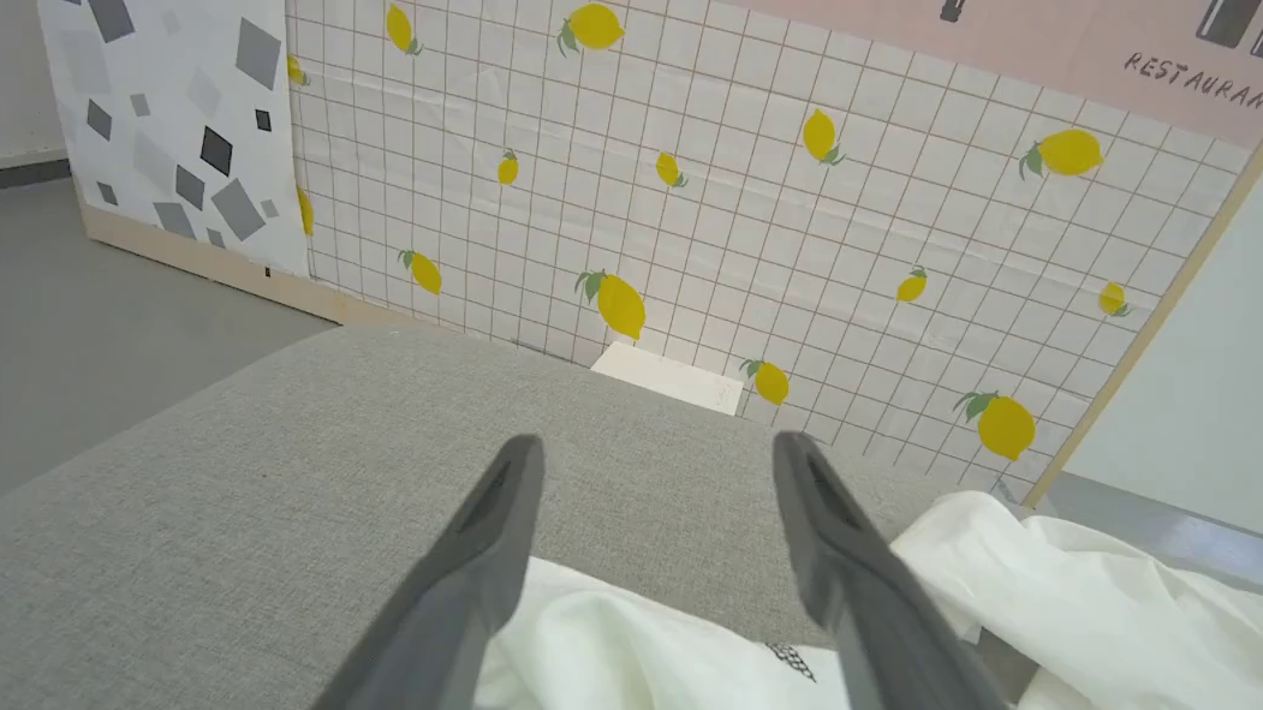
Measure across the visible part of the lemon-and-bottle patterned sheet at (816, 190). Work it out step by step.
Actual size: about 125.1 cm
Edges: (291, 43), (1167, 289)
Size in pixels = sqrt((1167 - 291)^2 + (289 - 43)^2) = 910 px
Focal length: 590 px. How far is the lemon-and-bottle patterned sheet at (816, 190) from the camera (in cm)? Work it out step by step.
Distance = focal length * actual size / size in pixels = 590 * 125.1 / 910 = 81.1 cm
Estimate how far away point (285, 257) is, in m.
1.05
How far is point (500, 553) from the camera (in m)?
0.09
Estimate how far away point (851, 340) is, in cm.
85.0
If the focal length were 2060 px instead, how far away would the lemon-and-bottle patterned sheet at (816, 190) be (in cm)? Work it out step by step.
Distance = focal length * actual size / size in pixels = 2060 * 125.1 / 910 = 283.2 cm
